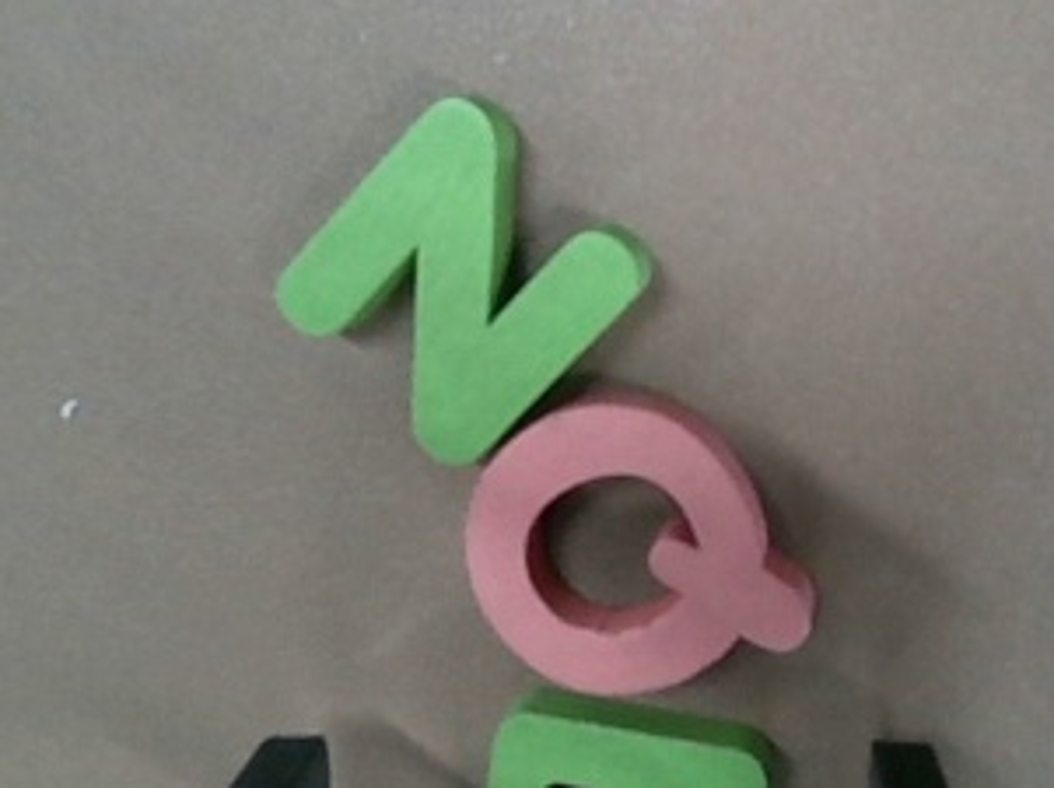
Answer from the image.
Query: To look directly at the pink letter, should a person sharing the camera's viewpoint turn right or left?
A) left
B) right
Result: B)
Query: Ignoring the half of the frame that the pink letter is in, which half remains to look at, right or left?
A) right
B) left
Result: B)
